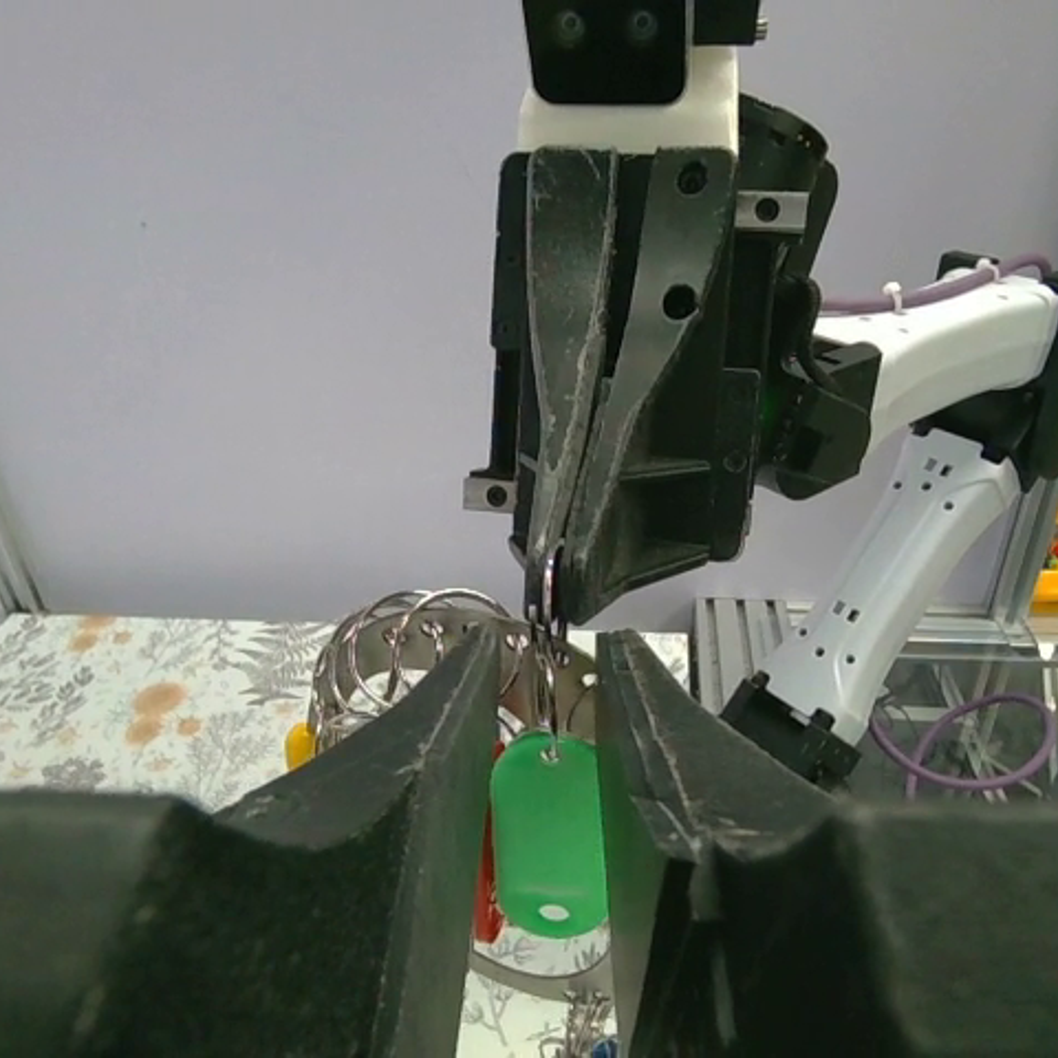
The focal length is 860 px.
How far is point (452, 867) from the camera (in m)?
0.084
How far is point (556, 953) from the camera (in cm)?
54.3
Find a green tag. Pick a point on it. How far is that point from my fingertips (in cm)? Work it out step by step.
Where the fingertips would meet: at (541, 648), depth ≈ 14.9 cm
Green tag: at (545, 803), depth ≈ 13.6 cm
Ahead = object depth − fingertip depth = 13.6 − 14.9 = -1.3 cm
Right of the fingertips ≈ 0.1 cm
Down from the fingertips ≈ 2.3 cm
Total distance = √(ahead² + right² + down²) = √((-1.3)² + 0.1² + 2.3²) = 2.6 cm
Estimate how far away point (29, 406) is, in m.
0.819
